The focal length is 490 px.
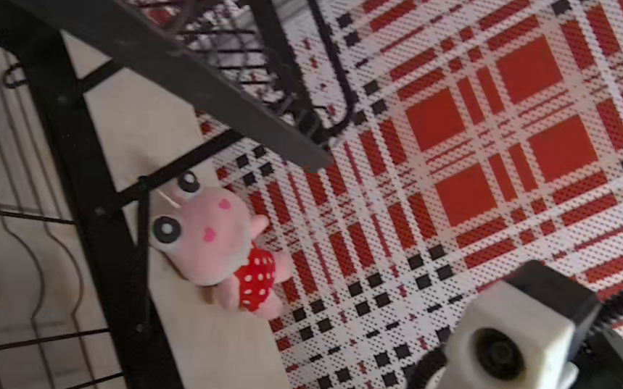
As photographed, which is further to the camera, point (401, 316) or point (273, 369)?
point (401, 316)

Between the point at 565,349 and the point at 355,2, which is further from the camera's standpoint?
the point at 355,2

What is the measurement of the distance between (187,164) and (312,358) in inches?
18.20

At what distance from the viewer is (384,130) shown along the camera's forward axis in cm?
76.4

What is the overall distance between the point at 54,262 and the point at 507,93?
603mm

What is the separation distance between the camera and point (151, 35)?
164 millimetres

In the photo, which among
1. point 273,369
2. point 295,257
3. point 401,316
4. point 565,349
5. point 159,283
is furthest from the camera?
point 295,257

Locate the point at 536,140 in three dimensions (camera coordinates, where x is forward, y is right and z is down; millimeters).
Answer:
(687, 316, -66)

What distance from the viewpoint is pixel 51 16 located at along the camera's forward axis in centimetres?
14.0

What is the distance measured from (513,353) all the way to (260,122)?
15.2 centimetres

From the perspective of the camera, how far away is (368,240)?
74.9 cm

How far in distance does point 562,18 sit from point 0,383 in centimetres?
74.7

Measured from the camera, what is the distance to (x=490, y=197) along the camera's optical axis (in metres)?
0.697

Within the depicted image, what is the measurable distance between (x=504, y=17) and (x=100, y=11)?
0.693 meters

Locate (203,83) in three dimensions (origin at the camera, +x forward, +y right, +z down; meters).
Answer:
(0.200, -0.040, -0.037)

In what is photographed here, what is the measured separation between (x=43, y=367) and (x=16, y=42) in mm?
255

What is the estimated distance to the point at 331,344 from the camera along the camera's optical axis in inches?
29.35

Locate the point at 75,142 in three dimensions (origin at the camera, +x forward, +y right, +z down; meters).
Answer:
(0.428, -0.192, -0.036)

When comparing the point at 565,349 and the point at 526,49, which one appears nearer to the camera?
the point at 565,349

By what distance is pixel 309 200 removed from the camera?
792mm

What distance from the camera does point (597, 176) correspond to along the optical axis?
65.3cm

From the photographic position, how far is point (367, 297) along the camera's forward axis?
2.419 ft

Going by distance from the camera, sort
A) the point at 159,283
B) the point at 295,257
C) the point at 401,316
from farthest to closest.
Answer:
the point at 295,257
the point at 401,316
the point at 159,283
